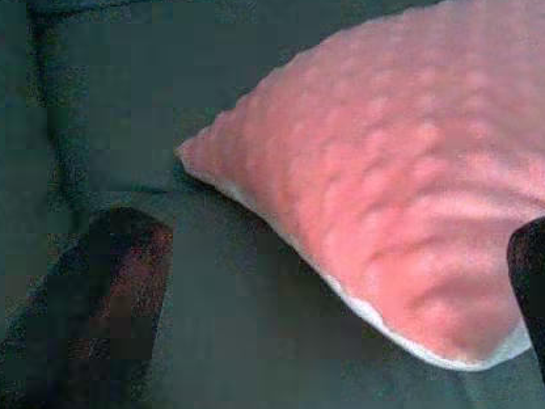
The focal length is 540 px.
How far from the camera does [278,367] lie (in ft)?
0.833

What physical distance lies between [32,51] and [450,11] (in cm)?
31.2

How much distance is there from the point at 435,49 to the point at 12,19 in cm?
31.7

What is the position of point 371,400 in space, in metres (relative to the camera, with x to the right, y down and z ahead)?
(0.046, 0.092, 0.245)

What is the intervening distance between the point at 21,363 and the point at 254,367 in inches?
7.96

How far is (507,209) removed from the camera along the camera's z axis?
0.575 ft

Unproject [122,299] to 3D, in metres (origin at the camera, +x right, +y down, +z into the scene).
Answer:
(-0.021, 0.014, 0.077)

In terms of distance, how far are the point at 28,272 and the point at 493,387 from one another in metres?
0.223

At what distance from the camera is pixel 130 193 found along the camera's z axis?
338 mm

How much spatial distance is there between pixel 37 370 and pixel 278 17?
43.7 centimetres

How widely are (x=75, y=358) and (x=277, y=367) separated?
0.201 metres

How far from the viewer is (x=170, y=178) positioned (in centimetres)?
34.2

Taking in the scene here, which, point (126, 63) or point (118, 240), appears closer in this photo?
point (118, 240)

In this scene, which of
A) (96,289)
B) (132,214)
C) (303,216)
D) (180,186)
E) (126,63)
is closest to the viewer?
(96,289)

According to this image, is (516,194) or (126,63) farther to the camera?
(126,63)

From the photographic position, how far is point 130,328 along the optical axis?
0.080 meters

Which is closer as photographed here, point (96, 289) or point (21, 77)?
point (96, 289)

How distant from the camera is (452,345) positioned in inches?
6.31

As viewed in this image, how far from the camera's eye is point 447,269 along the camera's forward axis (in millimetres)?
167

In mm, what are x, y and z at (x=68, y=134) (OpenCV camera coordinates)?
(-143, -49, 383)

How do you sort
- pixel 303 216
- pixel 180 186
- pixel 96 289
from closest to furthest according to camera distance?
pixel 96 289
pixel 303 216
pixel 180 186

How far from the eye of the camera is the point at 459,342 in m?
0.160

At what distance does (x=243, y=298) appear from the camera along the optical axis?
27.5 centimetres
